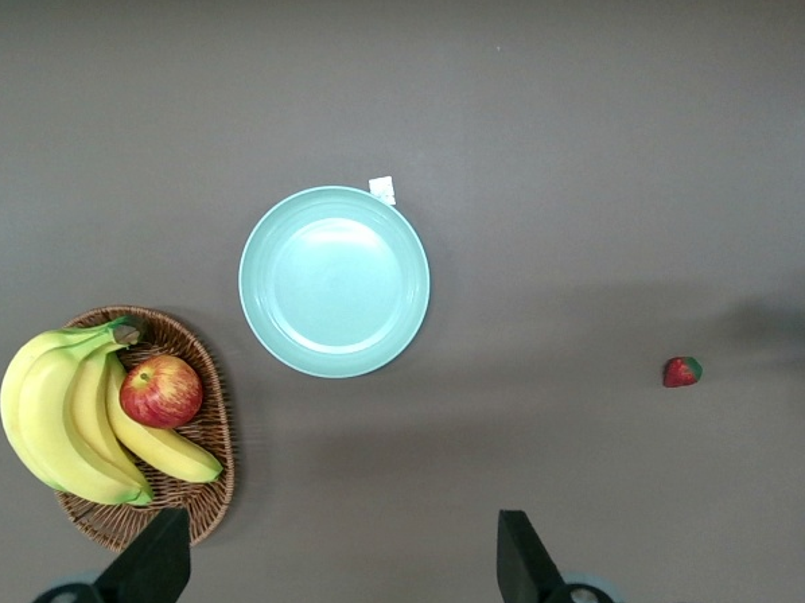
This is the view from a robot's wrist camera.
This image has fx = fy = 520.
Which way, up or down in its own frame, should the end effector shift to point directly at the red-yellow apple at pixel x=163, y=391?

Down.

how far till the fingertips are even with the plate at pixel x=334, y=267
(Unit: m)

0.400 meters.

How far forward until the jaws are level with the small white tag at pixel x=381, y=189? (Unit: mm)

403 millimeters.

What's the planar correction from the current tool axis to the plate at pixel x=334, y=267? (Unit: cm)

Left by 3.7 centimeters; up by 8.7 centimeters.

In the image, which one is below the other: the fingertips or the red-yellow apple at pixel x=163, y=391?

The fingertips.

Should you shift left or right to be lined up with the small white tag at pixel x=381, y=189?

Right.

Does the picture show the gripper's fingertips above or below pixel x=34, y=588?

Above.

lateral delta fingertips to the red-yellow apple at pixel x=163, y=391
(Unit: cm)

Left by 20.2 centimeters.

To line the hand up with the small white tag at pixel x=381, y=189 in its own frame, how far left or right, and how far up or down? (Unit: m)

Right by 0.013 meters; up by 0.169 meters.

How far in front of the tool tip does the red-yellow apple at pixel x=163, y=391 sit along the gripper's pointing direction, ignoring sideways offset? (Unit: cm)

34.7 centimeters.

